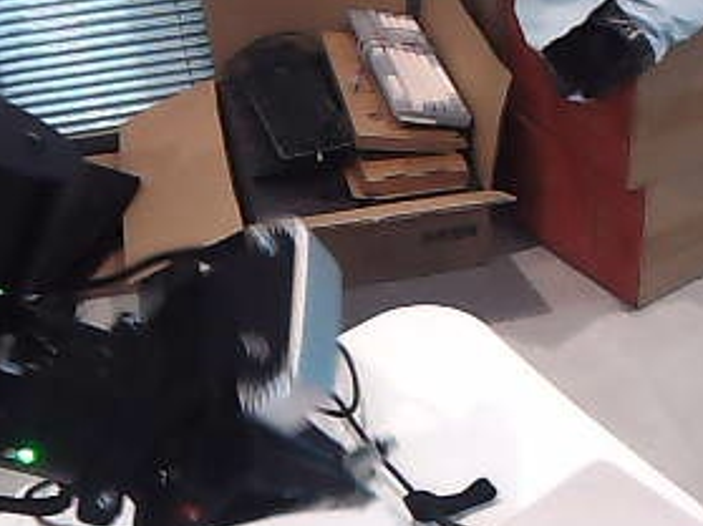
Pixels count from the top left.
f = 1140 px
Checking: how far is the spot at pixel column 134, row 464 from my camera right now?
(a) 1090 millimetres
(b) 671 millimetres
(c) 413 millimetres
(c) 413 millimetres
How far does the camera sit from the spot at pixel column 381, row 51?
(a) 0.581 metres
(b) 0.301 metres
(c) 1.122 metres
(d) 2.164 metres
(d) 2.164 metres
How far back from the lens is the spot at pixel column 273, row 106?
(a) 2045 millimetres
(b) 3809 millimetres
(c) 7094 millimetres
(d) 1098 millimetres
(a) 2045 millimetres
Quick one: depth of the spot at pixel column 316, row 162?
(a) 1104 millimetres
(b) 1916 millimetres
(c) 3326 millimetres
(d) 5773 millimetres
(b) 1916 millimetres
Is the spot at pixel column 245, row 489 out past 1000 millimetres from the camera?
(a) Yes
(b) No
(b) No
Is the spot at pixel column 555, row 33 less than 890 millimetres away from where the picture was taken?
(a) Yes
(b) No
(b) No
